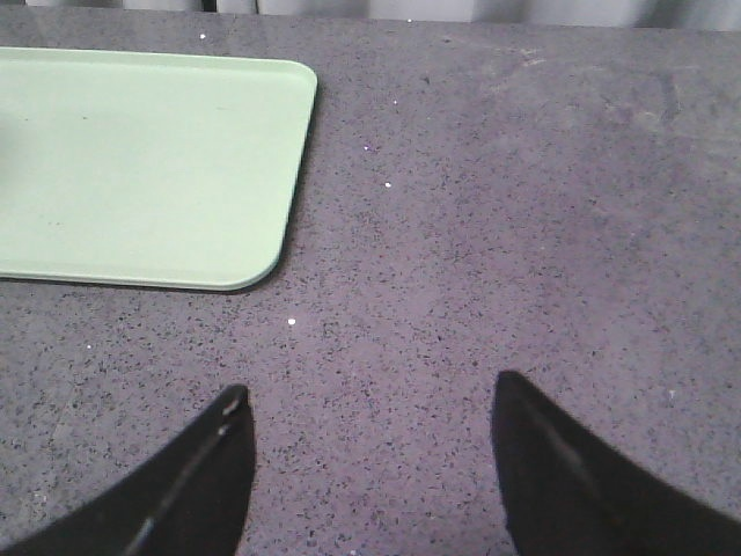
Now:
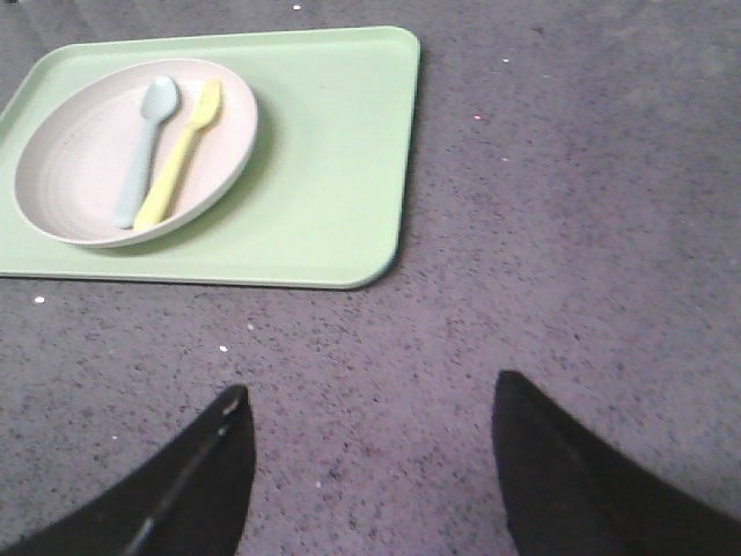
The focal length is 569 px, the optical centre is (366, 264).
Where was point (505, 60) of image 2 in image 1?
[394, 102]
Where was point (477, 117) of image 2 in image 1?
[366, 147]
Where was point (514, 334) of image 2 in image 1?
[384, 336]
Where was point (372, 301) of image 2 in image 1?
[251, 304]
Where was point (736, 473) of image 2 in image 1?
hidden
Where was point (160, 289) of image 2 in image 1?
[25, 285]
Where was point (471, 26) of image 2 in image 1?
[365, 70]
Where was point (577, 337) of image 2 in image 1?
[439, 338]
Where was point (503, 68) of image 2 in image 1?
[391, 108]
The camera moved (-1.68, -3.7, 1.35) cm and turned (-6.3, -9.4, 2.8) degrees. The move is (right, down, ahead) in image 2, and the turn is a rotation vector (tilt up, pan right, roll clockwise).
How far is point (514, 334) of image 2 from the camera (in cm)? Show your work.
Match in image 1: (384, 336)
Lens distortion: small
With the camera's turn undone = (384, 336) rotated by (6.3, 9.4, -2.8) degrees = (480, 270)
Parallax in y = 270 - 334 = -64 px
Pixels from centre = 270 - 264 = 6 px
Depth = (focal length * move down - pixels from centre * move ahead) / parallax = (569 * (-3.7) - 6 * 1.35) / (-64) = (-2105.3 - 8.1) / (-64) = -2113.4 / (-64) = 33.0 cm
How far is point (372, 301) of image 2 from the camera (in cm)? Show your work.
Match in image 1: (251, 304)
Lens distortion: small
With the camera's turn undone = (251, 304) rotated by (6.3, 9.4, -2.8) degrees = (347, 244)
Parallax in y = 244 - 301 = -57 px
Pixels from centre = 244 - 264 = -20 px
Depth = (focal length * move down - pixels from centre * move ahead) / parallax = (569 * (-3.7) - (-20) * 1.35) / (-57) = (-2105.3 - (-27)) / (-57) = -2078.3 / (-57) = 36.5 cm
